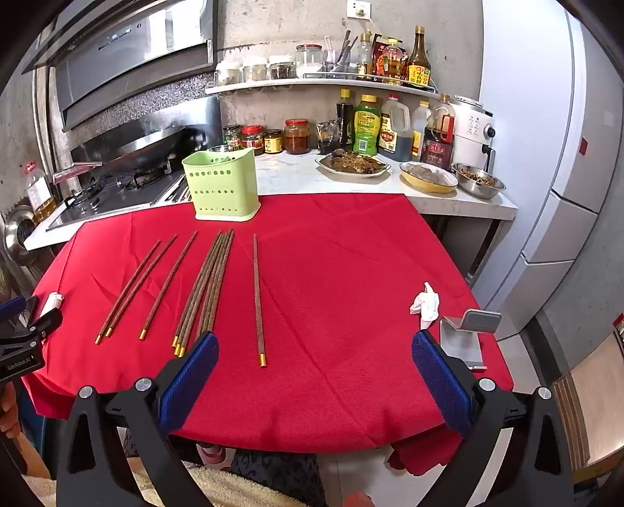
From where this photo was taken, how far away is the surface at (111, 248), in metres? 0.410 metres.
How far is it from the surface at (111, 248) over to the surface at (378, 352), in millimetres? 588 millimetres.
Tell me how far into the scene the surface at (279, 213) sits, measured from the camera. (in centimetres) 49.2 centimetres.
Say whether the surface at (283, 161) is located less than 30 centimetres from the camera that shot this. No.
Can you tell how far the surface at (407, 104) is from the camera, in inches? 28.3 inches.
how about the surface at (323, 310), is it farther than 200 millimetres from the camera Yes.
